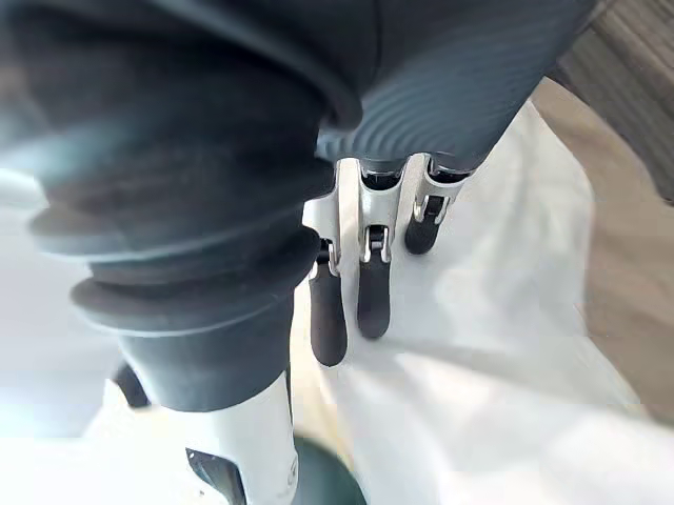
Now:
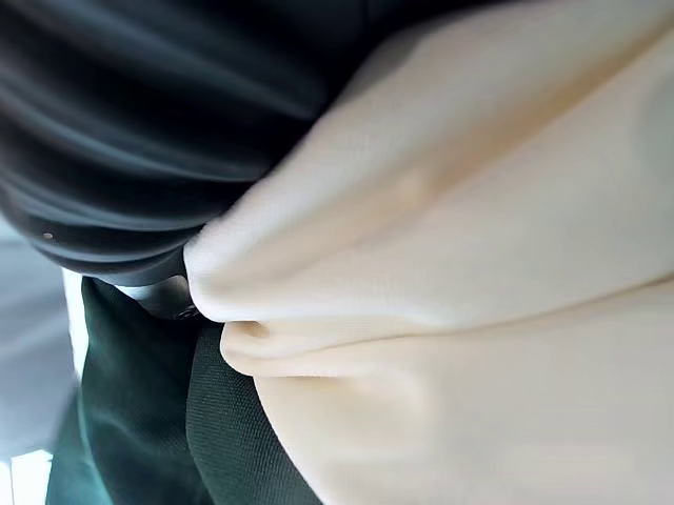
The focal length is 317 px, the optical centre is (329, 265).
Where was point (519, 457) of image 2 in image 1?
out of view
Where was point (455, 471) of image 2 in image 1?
out of view
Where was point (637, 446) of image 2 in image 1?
out of view
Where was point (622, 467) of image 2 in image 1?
out of view
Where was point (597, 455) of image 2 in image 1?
out of view
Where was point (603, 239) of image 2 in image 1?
out of view
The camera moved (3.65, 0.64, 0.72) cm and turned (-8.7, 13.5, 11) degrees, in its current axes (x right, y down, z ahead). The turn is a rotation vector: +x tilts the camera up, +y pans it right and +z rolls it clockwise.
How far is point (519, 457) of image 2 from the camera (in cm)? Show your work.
Match in image 1: out of view, so can't triangulate
Depth ≈ 8.0 cm
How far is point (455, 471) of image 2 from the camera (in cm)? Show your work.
Match in image 1: out of view, so can't triangulate
Depth ≈ 8.1 cm
